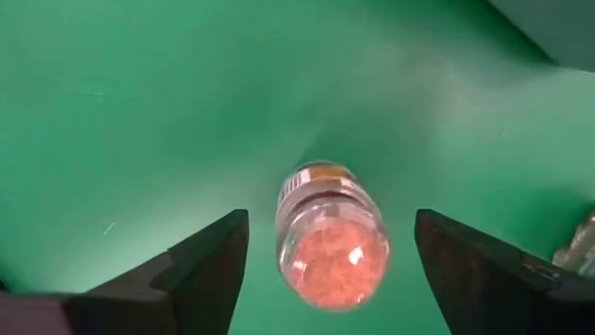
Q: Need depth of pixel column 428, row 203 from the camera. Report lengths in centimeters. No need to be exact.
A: 17 cm.
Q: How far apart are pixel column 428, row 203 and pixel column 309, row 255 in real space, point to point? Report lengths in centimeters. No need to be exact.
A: 9 cm.
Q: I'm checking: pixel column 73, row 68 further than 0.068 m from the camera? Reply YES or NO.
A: YES.
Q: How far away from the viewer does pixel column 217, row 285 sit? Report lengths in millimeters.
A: 78 mm.
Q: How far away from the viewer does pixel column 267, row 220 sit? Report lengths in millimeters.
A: 168 mm.
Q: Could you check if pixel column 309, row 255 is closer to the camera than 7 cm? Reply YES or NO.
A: NO.
